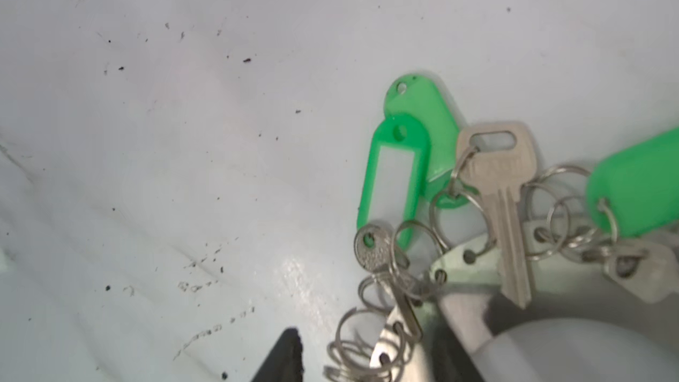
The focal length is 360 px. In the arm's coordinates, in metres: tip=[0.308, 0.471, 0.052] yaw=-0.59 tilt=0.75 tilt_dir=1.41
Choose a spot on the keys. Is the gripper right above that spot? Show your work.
Keys: at (502, 199)
Going straight down, the gripper lands at: (396, 319)
Gap right in the image ≈ 0.038 m
Gap up in the image ≈ 0.039 m
Image right, in the arm's axes = (cos(yaw), sin(yaw)) = (cos(-0.59), sin(-0.59)) = (0.831, -0.556)
Image up, in the arm's axes = (-sin(yaw), cos(yaw)) = (0.556, 0.831)
Move = gap right × image right + gap up × image up = 0.038 × (0.831, -0.556) + 0.039 × (0.556, 0.831) = (0.053, 0.011) m
Target = tip + move = (0.308, 0.471) + (0.053, 0.011) = (0.361, 0.482) m
Distance to move = √(0.053² + 0.011²) = 0.054 m
Lined up (within 0.02 m)? 0.054 ≥ 0.02, so no
